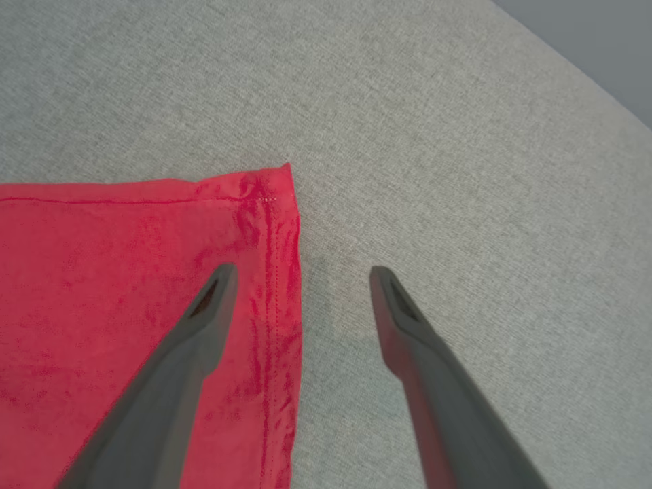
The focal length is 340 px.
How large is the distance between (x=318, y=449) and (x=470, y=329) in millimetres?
106

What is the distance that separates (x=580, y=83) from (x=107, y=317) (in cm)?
32.2

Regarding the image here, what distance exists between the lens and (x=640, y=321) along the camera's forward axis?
228 millimetres

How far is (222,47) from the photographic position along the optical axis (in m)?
0.167

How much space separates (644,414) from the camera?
229 mm

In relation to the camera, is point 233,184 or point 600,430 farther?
point 600,430

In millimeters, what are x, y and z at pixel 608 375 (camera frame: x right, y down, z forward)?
(176, 82, 221)

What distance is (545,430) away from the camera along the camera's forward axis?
209 millimetres

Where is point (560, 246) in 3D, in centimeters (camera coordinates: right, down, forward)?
(14.0, 0.1, 21.4)

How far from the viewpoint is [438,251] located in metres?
0.193

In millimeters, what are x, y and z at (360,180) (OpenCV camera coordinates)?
(18, -34, 183)

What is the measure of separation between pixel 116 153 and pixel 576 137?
0.895ft

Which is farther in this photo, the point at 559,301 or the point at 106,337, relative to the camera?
the point at 559,301

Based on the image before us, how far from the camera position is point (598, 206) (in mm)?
223

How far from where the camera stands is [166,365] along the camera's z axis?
0.220 ft

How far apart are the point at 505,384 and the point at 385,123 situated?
0.537 feet

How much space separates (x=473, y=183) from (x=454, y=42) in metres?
0.087

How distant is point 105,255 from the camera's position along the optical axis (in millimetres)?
152

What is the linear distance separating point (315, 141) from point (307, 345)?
0.108 m

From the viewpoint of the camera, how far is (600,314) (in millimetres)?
219
